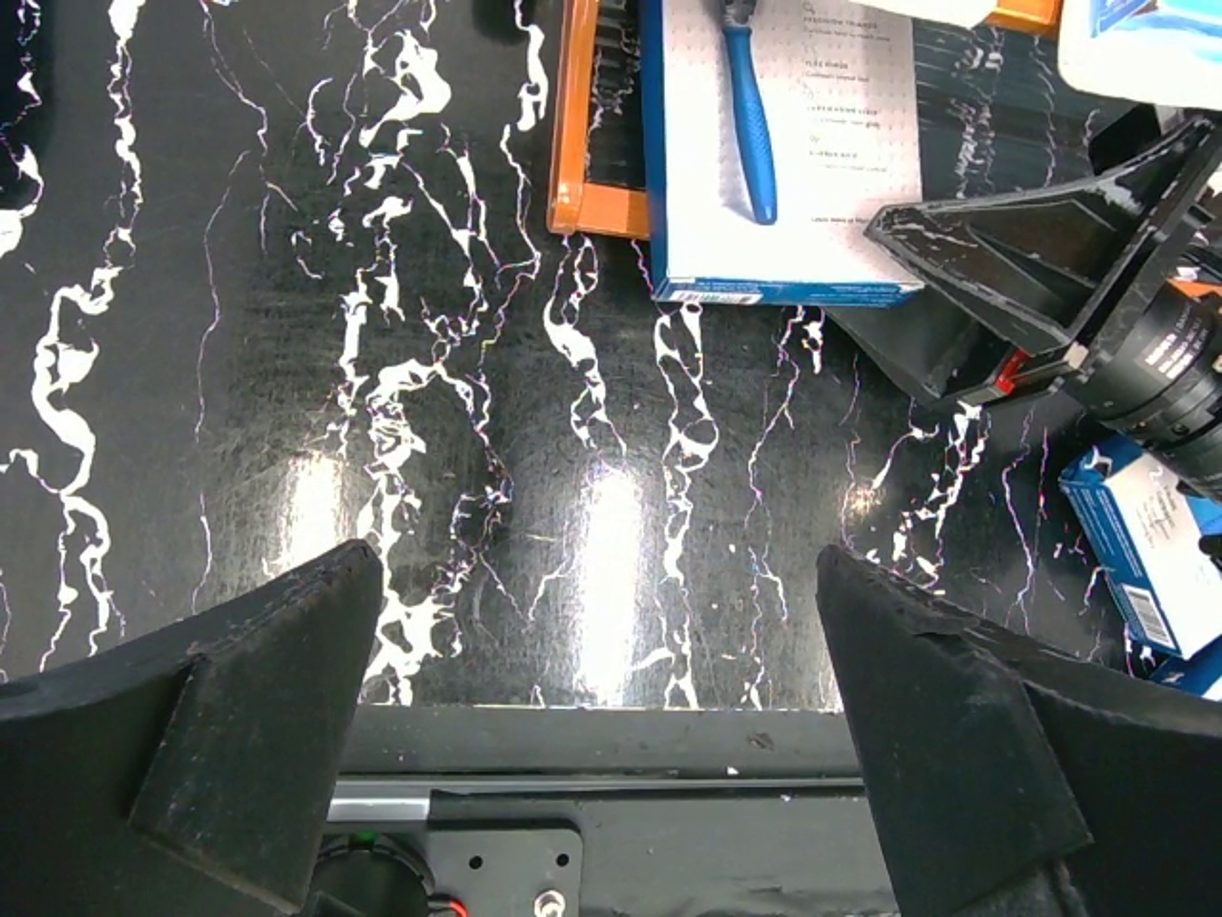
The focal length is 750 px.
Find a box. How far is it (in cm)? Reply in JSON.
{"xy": [833, 58], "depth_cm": 32.3}
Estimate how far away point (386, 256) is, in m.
0.342
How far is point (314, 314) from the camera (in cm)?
33.6
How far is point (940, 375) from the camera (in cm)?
34.4
